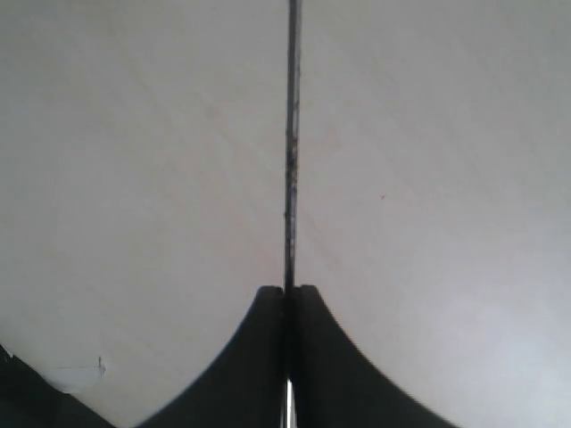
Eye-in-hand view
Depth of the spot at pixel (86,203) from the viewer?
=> ~232 millimeters.
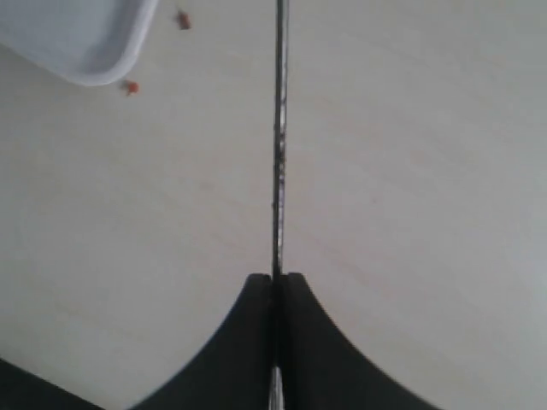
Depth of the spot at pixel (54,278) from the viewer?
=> ~279 millimeters.
